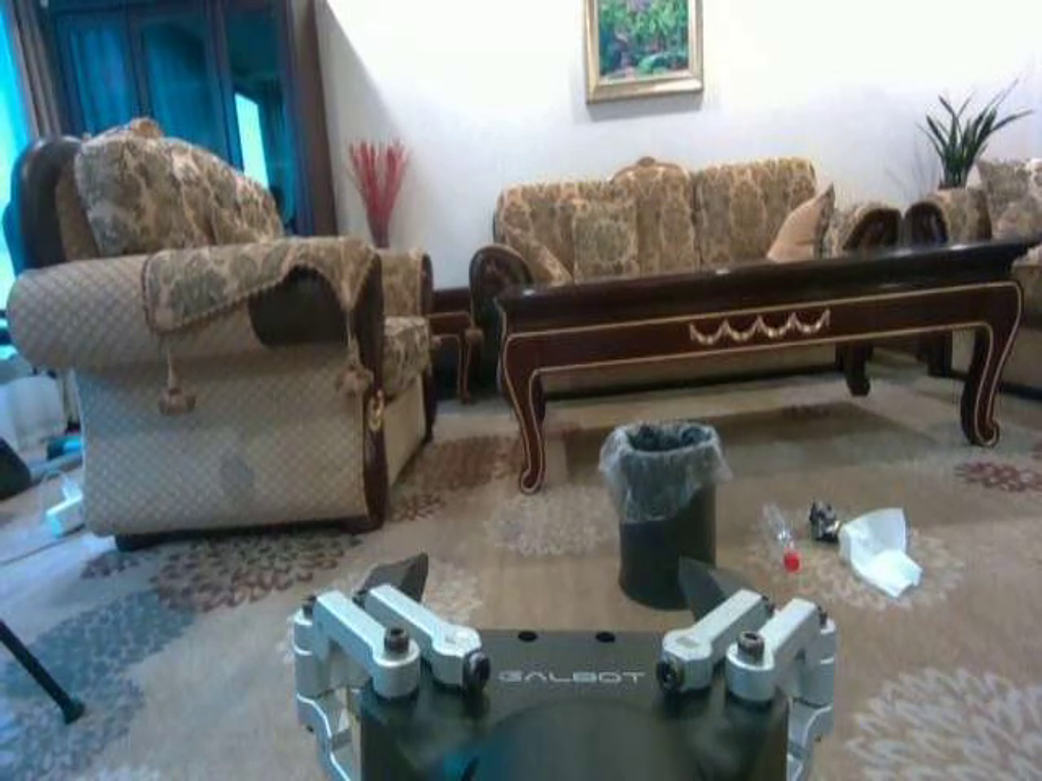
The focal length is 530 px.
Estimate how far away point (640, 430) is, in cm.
125.9
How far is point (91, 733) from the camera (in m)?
0.936
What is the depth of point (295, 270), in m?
1.345
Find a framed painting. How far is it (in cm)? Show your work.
Position in the image: (642, 46)
Opposite edges: (585, 52), (702, 52)
Apparent size = 702 - 585 = 117 px
Physical size ≈ 77.4 cm
Distance from the camera = focal length * physical size / apparent size = 530 * 77.4 / 117 = 350.6 cm
